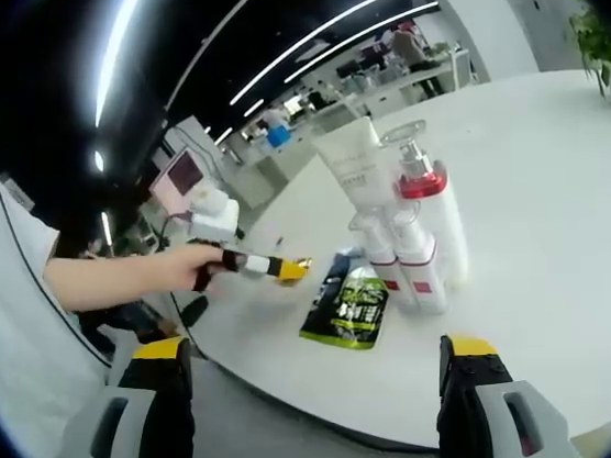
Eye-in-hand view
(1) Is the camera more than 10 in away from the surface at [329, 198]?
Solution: Yes
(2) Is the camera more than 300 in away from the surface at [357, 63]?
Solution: No
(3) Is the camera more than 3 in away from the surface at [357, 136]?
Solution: Yes
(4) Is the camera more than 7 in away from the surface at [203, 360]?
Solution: Yes
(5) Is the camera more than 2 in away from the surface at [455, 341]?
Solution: Yes
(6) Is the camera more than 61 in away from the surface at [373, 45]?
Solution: Yes
